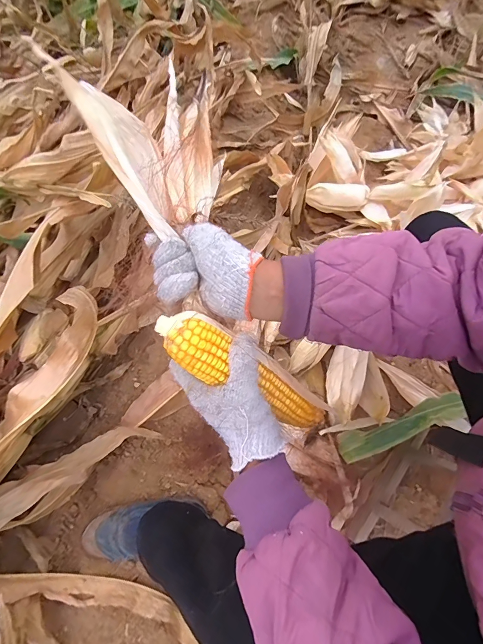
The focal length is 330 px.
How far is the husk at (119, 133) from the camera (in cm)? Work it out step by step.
Endpoints: (25, 36), (163, 241)
True span ≈ 25.5 cm
Span in pixels = √((163 − 25)² + (241 − 36)²) = 247 px
Distance = focal length × true span ÷ span in pixels = 330 × 25.5 ÷ 247 = 34.1 cm
